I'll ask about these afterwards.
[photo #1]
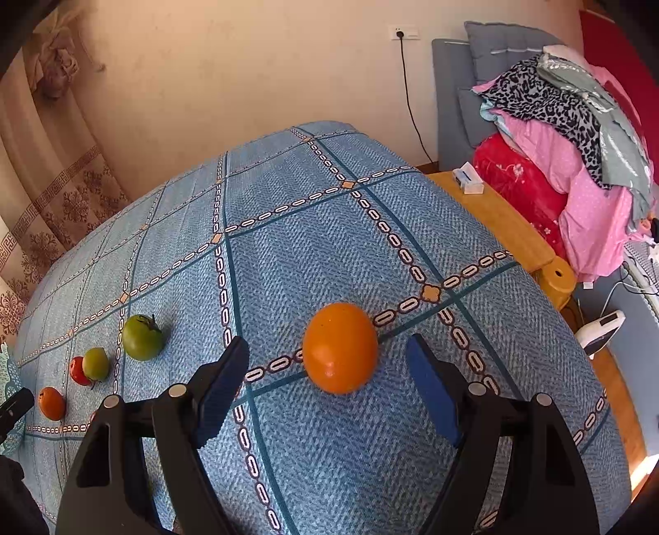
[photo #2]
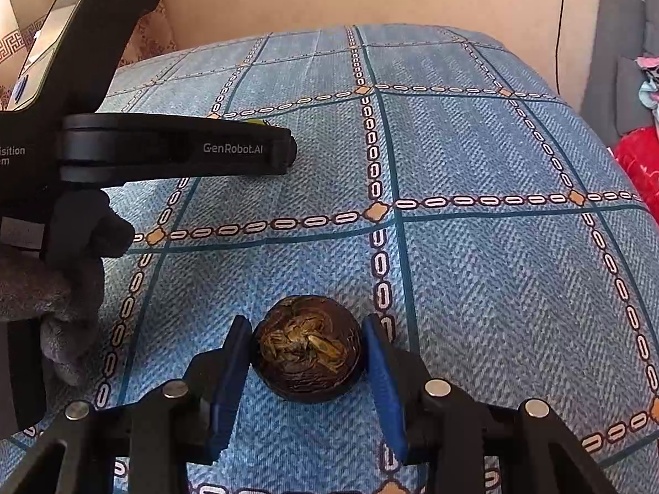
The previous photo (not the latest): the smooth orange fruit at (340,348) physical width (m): 0.035
